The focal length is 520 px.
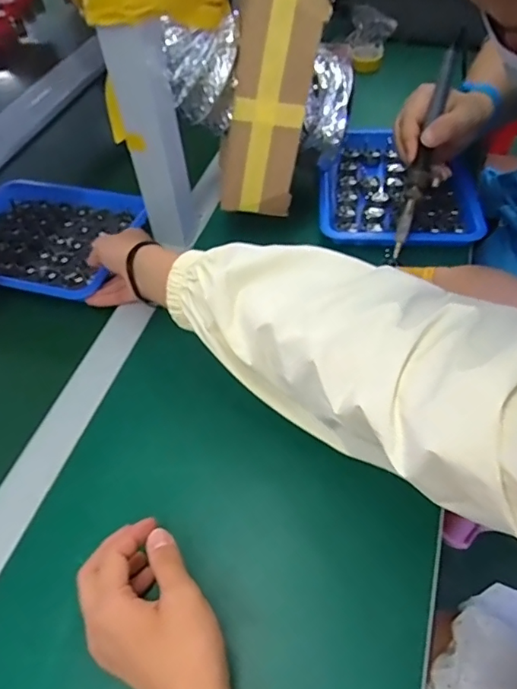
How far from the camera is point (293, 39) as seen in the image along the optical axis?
447mm

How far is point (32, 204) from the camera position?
0.662 metres

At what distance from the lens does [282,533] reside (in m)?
0.390

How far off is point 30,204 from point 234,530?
49.6 cm

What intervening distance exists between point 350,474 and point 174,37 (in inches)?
15.80

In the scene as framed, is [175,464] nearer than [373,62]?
Yes

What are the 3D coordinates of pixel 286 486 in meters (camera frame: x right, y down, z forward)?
(0.021, 0.108, 0.398)

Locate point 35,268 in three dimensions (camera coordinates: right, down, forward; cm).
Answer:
(-25.0, -8.5, 58.4)

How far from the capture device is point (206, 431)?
0.422 meters

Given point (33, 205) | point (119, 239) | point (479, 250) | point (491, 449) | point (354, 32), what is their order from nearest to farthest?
point (491, 449) → point (119, 239) → point (33, 205) → point (479, 250) → point (354, 32)

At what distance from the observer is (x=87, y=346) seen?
520 mm

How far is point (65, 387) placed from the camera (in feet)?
1.603

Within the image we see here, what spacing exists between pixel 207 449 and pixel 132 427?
0.067 metres

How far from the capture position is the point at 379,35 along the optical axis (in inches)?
32.86

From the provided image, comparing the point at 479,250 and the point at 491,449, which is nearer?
the point at 491,449

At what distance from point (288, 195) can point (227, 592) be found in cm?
37.1

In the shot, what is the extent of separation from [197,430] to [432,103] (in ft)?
1.292

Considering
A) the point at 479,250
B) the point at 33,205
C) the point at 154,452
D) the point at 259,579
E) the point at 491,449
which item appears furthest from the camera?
the point at 479,250

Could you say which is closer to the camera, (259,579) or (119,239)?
(259,579)

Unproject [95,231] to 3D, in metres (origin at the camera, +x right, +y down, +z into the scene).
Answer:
(-0.193, -0.134, 0.617)

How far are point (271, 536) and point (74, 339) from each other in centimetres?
27.8

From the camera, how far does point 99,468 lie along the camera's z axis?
1.370 ft

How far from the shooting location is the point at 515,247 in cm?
70.3
